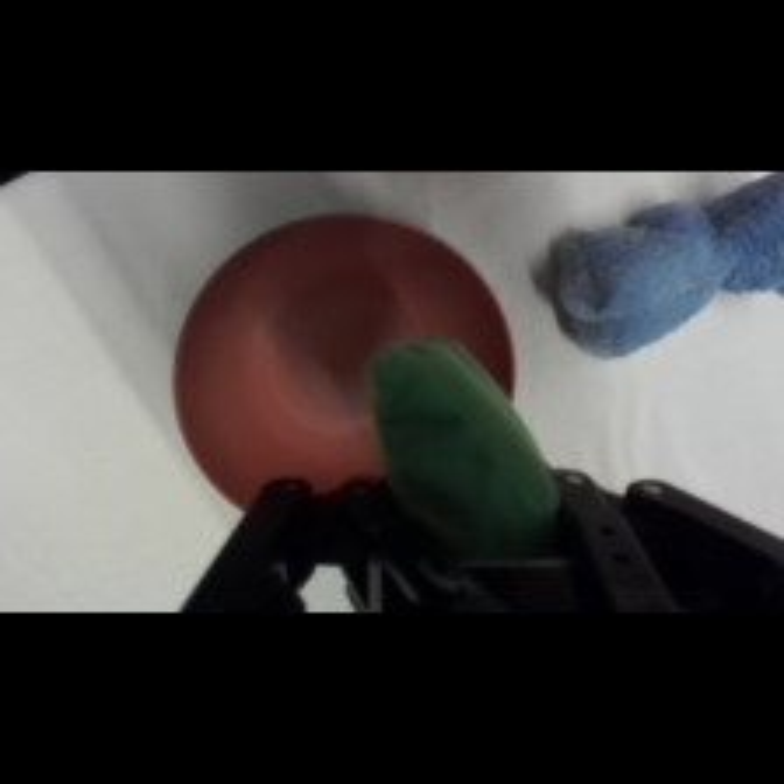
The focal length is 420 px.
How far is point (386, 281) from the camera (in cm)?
25.2
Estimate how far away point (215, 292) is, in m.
0.205
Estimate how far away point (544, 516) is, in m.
0.107
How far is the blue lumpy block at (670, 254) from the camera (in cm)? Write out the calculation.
Physical span ≈ 6.6 cm
Edge pixels: (656, 209), (689, 316)
Span in the image = √((689 - 656)² + (316 - 209)²) = 112 px
Distance from the camera = focal length · physical span / span in the image = 420 · 6.6 / 112 = 24.8 cm
